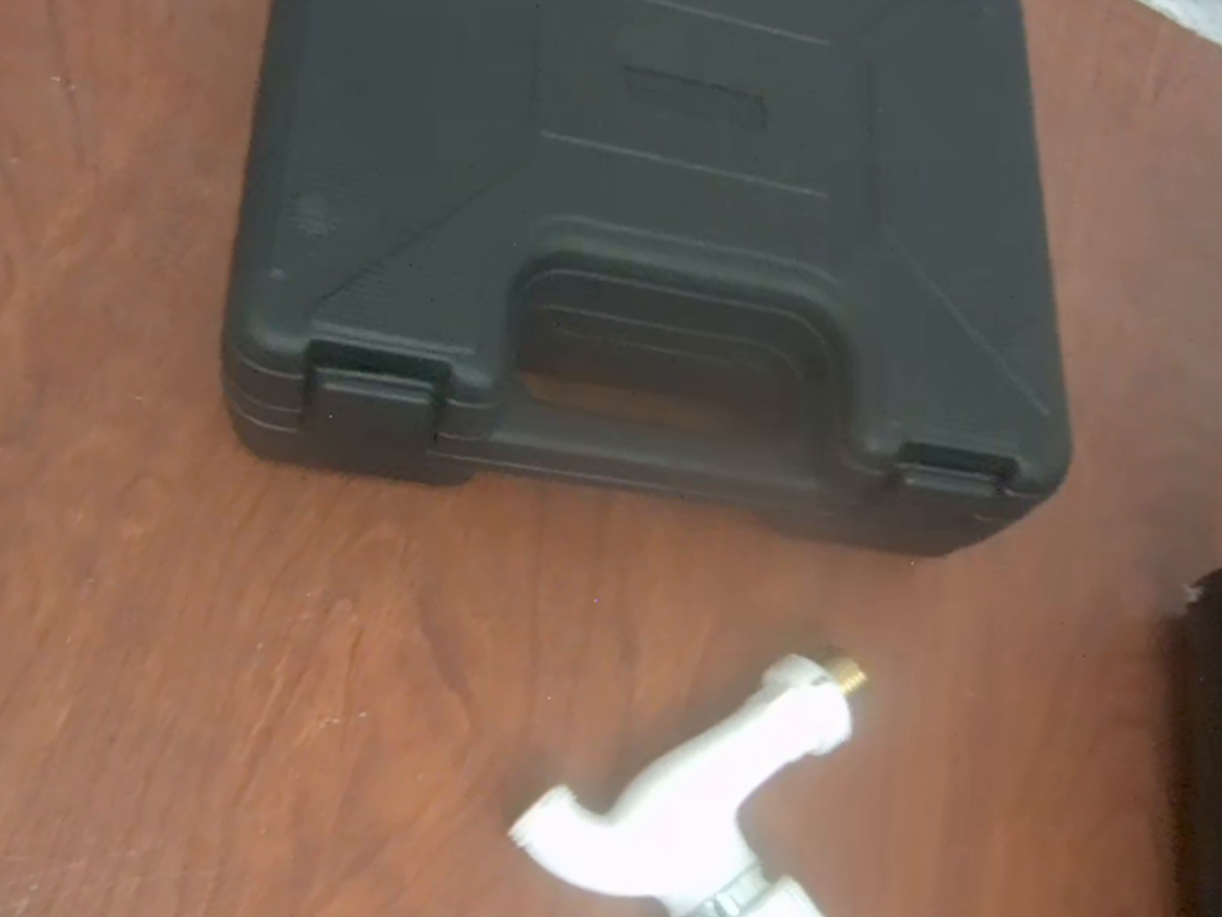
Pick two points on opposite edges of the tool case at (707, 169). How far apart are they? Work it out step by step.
Physical size ≈ 22.5 cm
Endpoints: (258, 103), (1043, 219)
Size in pixels = √((1043 - 258)² + (219 - 103)²) = 794 px
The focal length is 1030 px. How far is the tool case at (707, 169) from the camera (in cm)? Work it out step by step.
Depth = focal length · physical size / size in pixels = 1030 · 22.5 / 794 = 29.2 cm
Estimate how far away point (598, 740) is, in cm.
29.5
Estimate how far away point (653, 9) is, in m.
0.289
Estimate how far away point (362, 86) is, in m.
0.263
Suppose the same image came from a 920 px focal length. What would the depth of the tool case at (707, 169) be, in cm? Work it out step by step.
Depth = focal length · physical size / size in pixels = 920 · 22.5 / 794 = 26.1 cm
